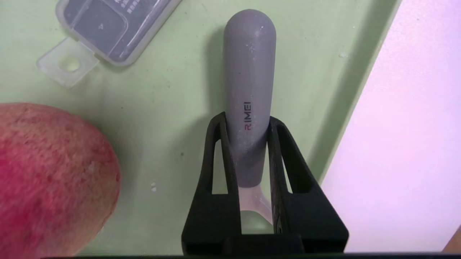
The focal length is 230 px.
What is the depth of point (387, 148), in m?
0.153
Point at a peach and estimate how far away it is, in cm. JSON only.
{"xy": [50, 179], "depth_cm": 8.3}
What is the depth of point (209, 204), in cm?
8.9
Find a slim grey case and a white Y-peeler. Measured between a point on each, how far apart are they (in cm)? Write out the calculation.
Slim grey case: pixel (111, 25), depth ≈ 10.7 cm
White Y-peeler: pixel (249, 72), depth ≈ 11.6 cm
Difference in the image plane ≈ 6.8 cm
Depth difference = 11.6 − 10.7 = 0.9 cm
Total distance = √(difference in the image plane² + depth difference²) = √(6.8² + 0.9²) = 6.9 cm
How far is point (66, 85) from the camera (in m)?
0.123
